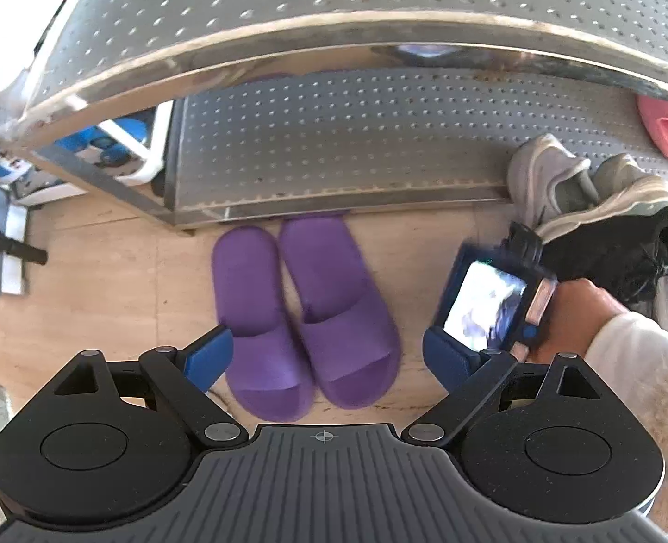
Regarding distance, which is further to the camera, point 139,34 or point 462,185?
point 462,185

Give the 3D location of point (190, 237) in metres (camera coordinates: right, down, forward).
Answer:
(-0.201, -0.047, 0.454)

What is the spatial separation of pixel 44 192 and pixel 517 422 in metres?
0.63

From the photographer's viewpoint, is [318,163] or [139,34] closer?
[139,34]

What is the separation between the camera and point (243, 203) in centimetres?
39.8

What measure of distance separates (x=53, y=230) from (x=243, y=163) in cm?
42.2

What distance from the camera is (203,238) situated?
45.2cm

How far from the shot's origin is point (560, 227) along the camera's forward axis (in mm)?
283

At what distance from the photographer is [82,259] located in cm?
46.9

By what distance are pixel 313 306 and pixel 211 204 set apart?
176 mm

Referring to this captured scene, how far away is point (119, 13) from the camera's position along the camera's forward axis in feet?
0.50

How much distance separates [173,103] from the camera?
42.8cm

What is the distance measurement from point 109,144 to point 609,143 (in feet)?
2.37

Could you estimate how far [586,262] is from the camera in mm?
262

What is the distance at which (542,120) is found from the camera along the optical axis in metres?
0.38

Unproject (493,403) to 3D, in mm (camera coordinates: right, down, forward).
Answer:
(41, 34, 77)

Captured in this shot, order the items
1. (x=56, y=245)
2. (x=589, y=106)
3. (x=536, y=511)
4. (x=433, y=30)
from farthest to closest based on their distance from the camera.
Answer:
(x=56, y=245) > (x=589, y=106) > (x=433, y=30) > (x=536, y=511)

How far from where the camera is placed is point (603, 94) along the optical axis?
375 millimetres

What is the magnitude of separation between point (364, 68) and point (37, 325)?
68.8 centimetres

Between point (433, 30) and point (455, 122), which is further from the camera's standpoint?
point (455, 122)

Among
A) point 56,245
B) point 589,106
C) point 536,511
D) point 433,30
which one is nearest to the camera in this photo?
point 536,511

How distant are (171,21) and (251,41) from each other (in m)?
0.07

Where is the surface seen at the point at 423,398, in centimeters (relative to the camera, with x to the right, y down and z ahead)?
(11.2, 16.0, 40.3)
